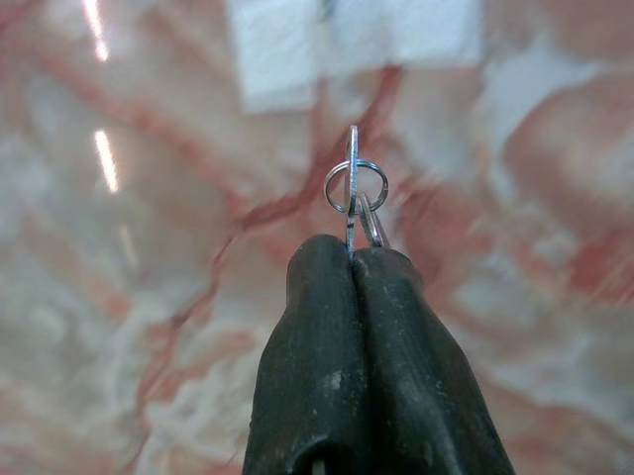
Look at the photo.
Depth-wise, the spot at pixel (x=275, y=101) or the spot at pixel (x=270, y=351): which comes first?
the spot at pixel (x=270, y=351)
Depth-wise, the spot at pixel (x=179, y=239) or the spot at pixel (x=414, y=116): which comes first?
the spot at pixel (x=414, y=116)
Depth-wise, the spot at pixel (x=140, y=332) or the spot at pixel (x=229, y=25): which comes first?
the spot at pixel (x=229, y=25)
